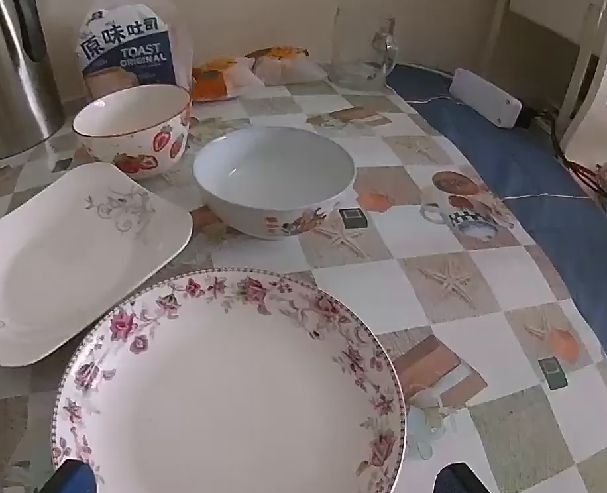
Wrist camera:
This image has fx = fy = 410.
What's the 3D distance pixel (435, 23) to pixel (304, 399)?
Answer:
0.693 m
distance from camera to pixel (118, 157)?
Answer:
0.325 m
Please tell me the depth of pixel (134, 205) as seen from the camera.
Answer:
0.306 m
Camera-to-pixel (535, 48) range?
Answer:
0.658 m
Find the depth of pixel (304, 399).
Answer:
0.213 m
